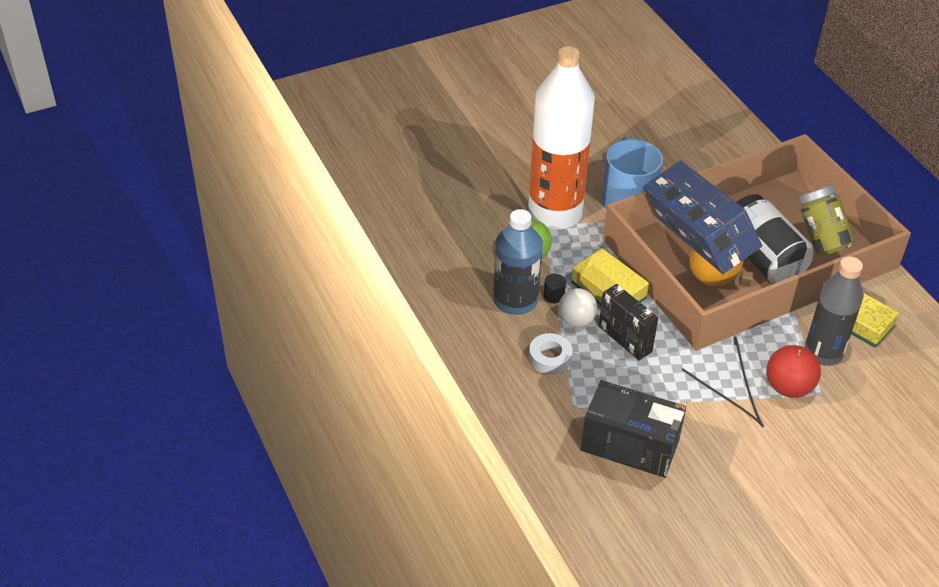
the cube at (x=747, y=278) depth (from camera) (m):
2.04
depth at the bottle at (x=517, y=265) (m):
1.93
the cube at (x=747, y=278) / the bottle at (x=517, y=265) distance (m):
0.37
depth of the sponge at (x=607, y=275) (m):
2.02
camera-to-spot at pixel (x=324, y=340) distance (m):
1.85
nearer item, the spot at pixel (x=207, y=389) vs the spot at pixel (x=576, y=332):
spot at pixel (x=576, y=332)
the spot at pixel (x=74, y=375) distance from lens (m):
2.84
